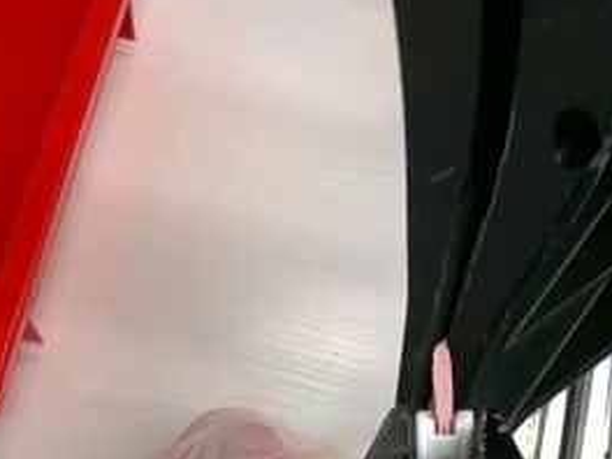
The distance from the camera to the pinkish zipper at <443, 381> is 165 mm.
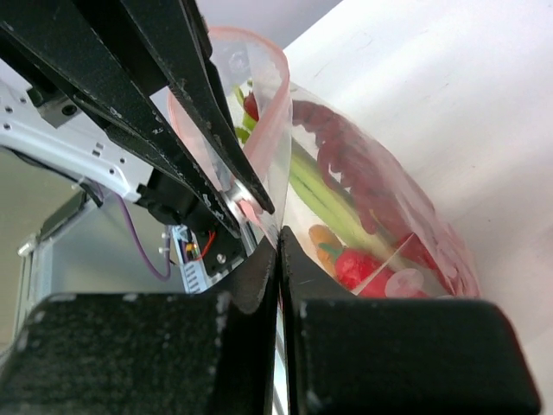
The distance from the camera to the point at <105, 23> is 103 mm.
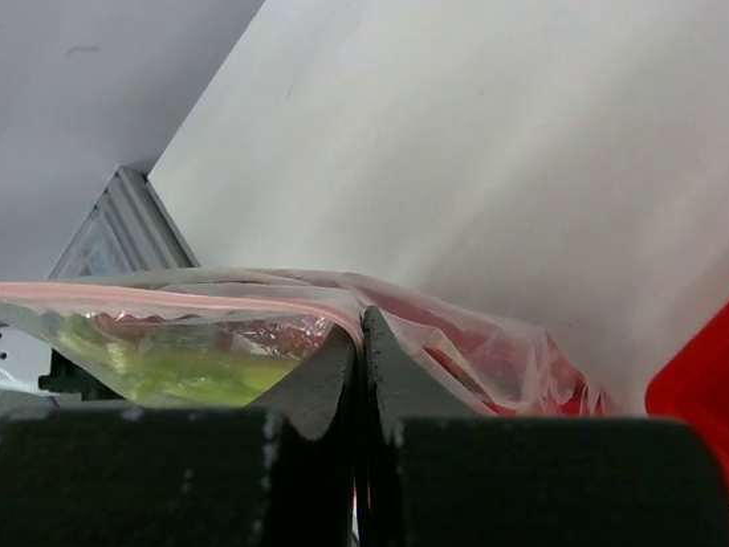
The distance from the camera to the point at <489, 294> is 396 mm.
